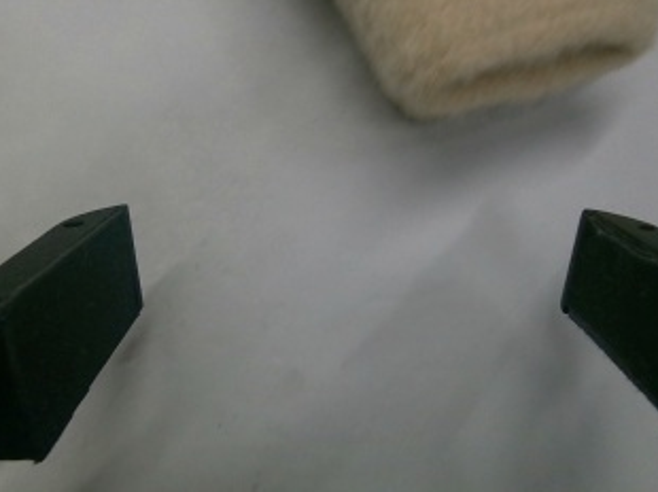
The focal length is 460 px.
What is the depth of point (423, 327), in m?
0.11
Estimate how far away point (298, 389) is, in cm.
10.0
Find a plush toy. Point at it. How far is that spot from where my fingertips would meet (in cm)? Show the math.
Where the fingertips would meet: at (343, 217), depth ≈ 10.8 cm
Plush toy: at (470, 45), depth ≈ 10.1 cm
Ahead = object depth - fingertip depth = 10.1 - 10.8 = -0.7 cm
Right of the fingertips ≈ 2.8 cm
Down from the fingertips ≈ -3.8 cm
Total distance = sqrt(ahead^2 + right^2 + down^2) = sqrt((-0.7)^2 + 2.8^2 + (-3.8)^2) = 4.8 cm
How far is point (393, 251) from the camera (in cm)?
11.5
